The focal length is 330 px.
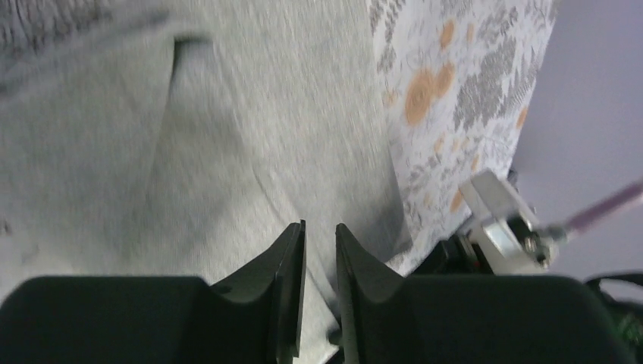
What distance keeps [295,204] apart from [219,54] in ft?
0.325

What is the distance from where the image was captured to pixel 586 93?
532 millimetres

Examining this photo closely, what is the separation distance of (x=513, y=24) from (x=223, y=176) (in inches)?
14.81

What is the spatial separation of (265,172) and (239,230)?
0.035 m

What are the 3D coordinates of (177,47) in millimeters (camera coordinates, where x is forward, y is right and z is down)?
(122, -55, -52)

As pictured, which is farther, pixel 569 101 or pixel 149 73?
pixel 569 101

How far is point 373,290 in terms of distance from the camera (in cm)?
7.2

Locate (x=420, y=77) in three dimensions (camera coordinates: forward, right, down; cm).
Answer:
(25.7, 7.7, -8.5)

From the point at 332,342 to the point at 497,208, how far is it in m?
0.200

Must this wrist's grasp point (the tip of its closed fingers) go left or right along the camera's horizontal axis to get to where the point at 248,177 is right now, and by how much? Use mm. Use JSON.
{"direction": "left", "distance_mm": 36}

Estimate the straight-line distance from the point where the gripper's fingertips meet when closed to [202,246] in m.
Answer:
0.061

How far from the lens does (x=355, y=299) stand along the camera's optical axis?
6.8cm

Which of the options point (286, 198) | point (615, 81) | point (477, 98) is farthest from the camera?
point (615, 81)

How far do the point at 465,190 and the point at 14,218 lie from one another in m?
0.217

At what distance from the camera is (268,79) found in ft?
0.514

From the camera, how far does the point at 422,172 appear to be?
1.068ft

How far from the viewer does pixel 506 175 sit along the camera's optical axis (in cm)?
60.3

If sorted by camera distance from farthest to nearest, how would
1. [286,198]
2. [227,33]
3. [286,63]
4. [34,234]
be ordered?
[286,198] > [286,63] > [227,33] > [34,234]

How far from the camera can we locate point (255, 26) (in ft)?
0.466

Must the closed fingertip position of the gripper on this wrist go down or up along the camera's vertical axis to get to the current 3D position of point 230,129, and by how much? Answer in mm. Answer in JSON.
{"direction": "up", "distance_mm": 45}

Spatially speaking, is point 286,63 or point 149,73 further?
point 286,63

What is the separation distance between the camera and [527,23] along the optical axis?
1.285 ft

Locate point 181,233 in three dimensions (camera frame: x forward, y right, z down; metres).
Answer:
(0.153, -0.066, 0.022)

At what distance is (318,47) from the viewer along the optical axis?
0.172 m

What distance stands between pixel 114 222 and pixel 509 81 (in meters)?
0.463

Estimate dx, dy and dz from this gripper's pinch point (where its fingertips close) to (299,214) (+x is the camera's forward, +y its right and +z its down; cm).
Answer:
(6.0, -1.3, 0.0)

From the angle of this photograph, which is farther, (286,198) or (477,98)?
(477,98)
